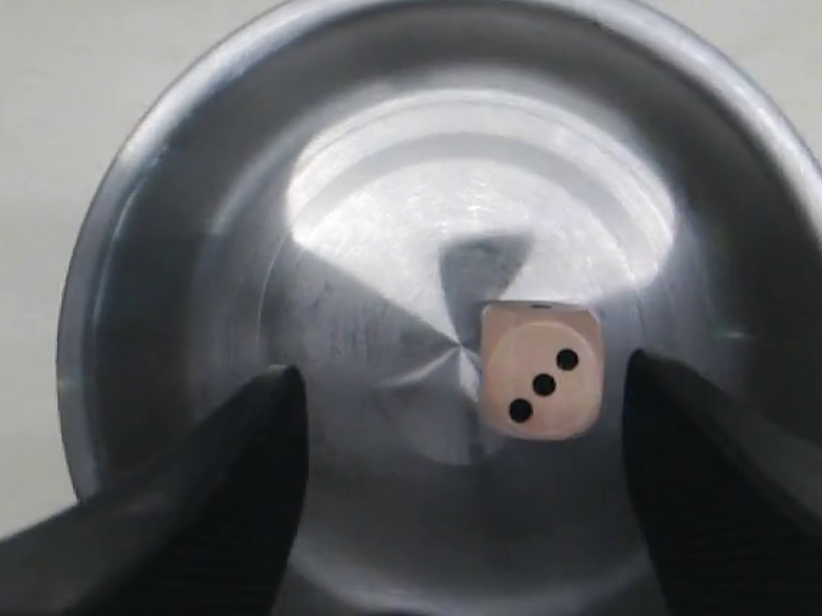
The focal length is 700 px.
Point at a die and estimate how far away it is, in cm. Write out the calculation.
Position in the image: (541, 393)
Opposite edges: (539, 439), (543, 302)
Span in pixels = √((543 − 539)² + (439 − 302)²) = 137 px
True span ≈ 3.3 cm
Distance from the camera = focal length × true span / span in pixels = 700 × 3.3 / 137 = 16.9 cm
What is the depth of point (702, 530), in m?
0.089
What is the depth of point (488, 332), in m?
0.168
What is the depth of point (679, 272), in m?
0.186
